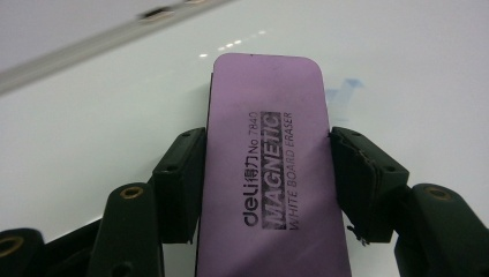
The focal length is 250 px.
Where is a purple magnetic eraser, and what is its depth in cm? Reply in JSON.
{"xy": [272, 233], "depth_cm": 7.5}
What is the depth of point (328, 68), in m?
0.15
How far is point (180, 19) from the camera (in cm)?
16.5
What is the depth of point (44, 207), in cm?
11.5
